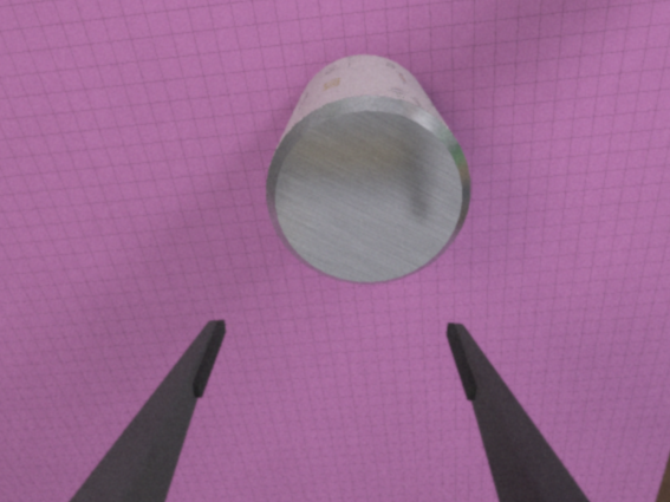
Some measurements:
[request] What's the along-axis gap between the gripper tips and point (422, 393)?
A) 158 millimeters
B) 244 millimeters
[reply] A
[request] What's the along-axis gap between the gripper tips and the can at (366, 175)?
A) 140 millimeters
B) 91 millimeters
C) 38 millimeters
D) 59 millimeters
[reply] C
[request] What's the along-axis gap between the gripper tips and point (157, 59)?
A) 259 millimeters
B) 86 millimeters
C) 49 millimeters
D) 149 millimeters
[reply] D
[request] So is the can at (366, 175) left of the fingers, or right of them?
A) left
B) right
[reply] B
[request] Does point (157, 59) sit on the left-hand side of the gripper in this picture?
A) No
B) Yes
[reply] B
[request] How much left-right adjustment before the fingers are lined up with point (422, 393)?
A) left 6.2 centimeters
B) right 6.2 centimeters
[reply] B
